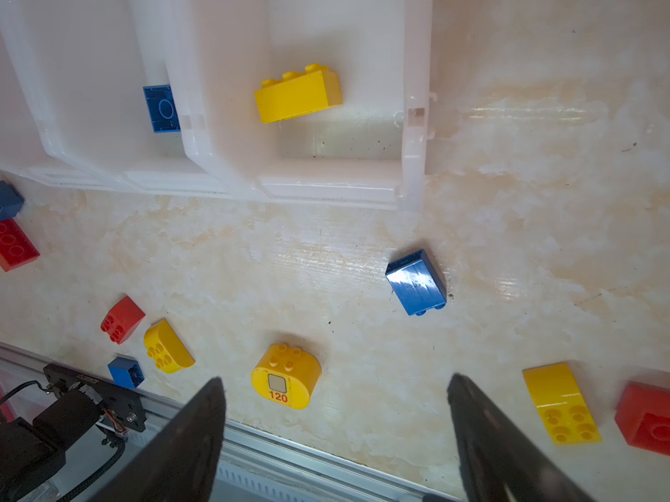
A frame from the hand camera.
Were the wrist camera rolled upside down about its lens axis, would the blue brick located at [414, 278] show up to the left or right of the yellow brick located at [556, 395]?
right

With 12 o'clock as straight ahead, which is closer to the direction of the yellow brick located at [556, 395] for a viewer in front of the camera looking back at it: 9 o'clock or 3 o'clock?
9 o'clock

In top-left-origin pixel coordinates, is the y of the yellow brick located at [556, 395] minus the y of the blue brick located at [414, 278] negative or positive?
positive

